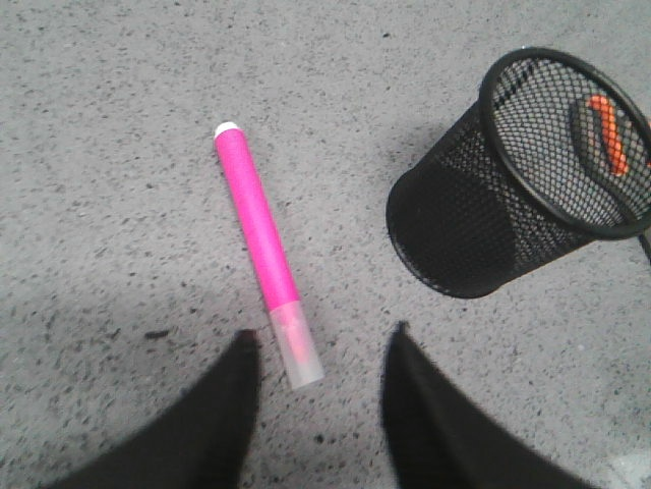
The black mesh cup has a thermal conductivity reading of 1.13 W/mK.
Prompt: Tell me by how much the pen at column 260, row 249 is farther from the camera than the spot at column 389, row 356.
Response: 10.0 centimeters

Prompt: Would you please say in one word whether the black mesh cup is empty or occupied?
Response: Occupied

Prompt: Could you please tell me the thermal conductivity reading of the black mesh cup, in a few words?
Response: 1.13 W/mK

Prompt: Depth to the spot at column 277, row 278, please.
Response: 22.7 centimeters

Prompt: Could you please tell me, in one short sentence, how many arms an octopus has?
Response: An octopus has eight arms.

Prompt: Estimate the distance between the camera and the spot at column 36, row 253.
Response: 21.0 centimeters

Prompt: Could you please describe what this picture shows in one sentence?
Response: A bright pink pen lies on a speckled grey surface near a black mesh cup with an orange and black item inside, and two blurry dark gripper fingers reach in from the bottom.

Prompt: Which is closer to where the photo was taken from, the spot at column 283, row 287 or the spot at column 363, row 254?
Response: the spot at column 283, row 287

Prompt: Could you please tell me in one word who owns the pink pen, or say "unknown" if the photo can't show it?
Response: Unknown

